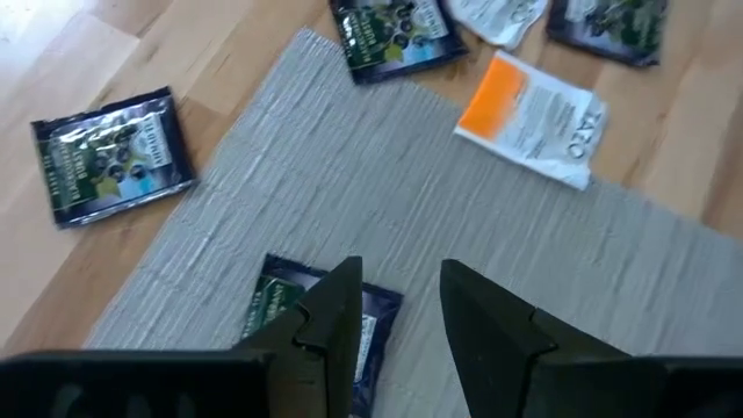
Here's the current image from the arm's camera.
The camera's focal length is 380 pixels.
Operator question: is the black sachet @ (273, 304) to the gripper's left in this view? Write 1 for yes and 0 for no. 1
up/down in my cam frame to face the black sachet @ (273, 304) down
Tell me how much farther the gripper must advance to line up with the black sachet @ (273, 304). (Unit: cm) Digits only. 7.2
